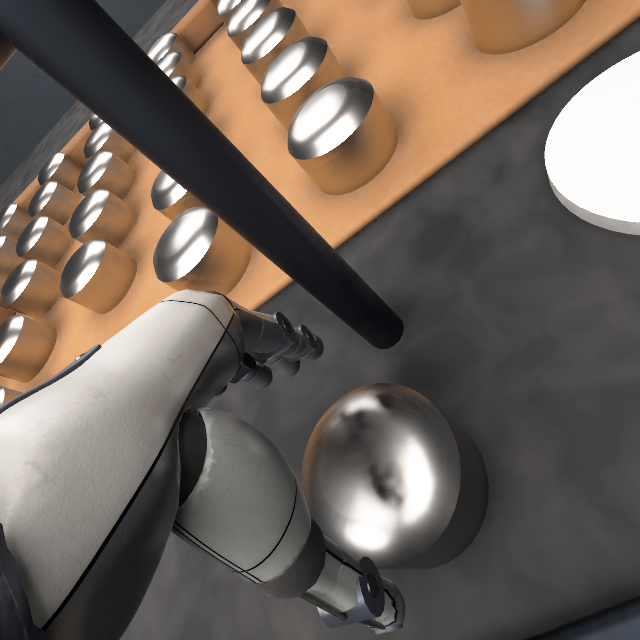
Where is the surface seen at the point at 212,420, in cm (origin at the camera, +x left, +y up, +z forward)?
(2.5, -2.4, 9.8)

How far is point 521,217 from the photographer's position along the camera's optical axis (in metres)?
0.277

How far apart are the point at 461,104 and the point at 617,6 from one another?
0.378ft

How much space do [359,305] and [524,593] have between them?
0.162 metres

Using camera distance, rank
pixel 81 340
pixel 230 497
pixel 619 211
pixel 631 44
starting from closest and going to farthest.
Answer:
pixel 230 497 < pixel 619 211 < pixel 631 44 < pixel 81 340

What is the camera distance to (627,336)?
213 millimetres

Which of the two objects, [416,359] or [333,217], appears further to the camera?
[333,217]

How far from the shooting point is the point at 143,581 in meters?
0.076

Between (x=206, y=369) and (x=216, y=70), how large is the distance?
783 millimetres

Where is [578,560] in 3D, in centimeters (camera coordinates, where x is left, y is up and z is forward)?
(-11.5, -10.7, 18.6)

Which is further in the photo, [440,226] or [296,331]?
[440,226]

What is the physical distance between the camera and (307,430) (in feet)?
0.980

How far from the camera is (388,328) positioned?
0.903ft

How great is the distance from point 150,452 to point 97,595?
0.023 m

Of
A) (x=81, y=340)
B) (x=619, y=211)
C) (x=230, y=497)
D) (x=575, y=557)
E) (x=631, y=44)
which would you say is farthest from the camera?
(x=81, y=340)

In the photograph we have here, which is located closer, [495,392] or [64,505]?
[64,505]

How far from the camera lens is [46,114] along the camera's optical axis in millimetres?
1714

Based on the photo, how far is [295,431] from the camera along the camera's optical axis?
304mm

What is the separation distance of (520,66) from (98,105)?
0.320m

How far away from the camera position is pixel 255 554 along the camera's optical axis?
99 mm

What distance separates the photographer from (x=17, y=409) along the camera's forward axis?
0.076 meters

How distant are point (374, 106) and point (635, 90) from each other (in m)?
0.172

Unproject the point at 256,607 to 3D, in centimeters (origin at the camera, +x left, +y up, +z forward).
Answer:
(4.0, -18.0, 26.2)
